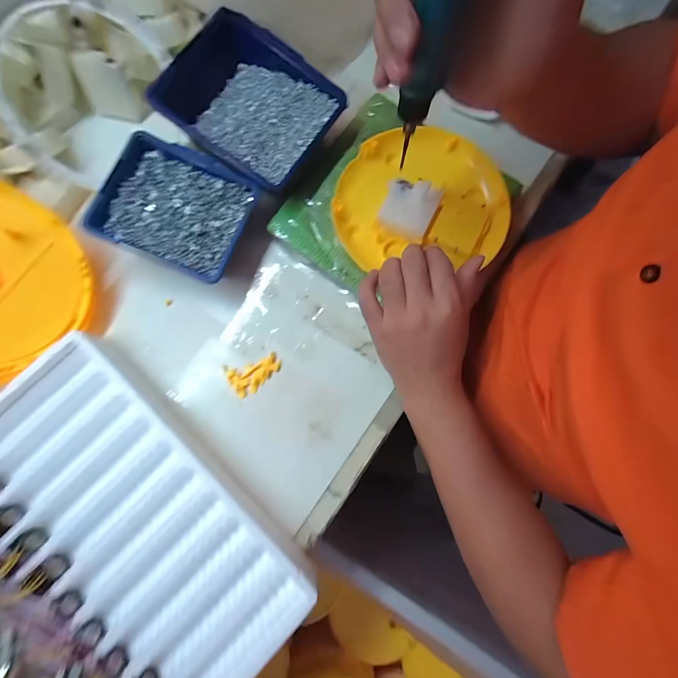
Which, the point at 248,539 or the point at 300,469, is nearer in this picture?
the point at 248,539

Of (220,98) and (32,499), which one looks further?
(220,98)

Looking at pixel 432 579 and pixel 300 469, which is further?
pixel 432 579

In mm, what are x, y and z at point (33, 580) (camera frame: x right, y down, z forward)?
(-271, 214, 287)

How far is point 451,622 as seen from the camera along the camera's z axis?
17.51 inches

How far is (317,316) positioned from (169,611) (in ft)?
1.03

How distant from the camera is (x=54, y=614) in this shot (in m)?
0.28

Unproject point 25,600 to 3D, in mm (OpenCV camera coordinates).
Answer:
(-270, 225, 279)

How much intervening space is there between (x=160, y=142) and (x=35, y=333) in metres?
0.24

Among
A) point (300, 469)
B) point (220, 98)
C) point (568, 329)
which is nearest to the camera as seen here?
point (568, 329)

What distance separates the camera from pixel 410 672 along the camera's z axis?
0.62m

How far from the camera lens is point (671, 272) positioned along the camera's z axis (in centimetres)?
20.4

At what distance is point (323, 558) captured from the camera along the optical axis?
0.45m

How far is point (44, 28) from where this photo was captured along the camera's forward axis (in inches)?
12.92

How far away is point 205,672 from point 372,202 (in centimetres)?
49.4

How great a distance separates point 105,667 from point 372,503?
342 mm

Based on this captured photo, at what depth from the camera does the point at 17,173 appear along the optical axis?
13.95 inches

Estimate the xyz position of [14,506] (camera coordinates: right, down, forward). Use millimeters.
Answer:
(-308, 159, 307)

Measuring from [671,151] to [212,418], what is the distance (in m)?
0.44

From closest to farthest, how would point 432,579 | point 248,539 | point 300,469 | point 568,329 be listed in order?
point 568,329 → point 248,539 → point 300,469 → point 432,579

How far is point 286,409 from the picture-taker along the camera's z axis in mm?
347

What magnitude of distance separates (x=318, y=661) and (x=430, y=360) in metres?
0.68

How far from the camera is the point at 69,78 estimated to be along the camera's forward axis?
368mm
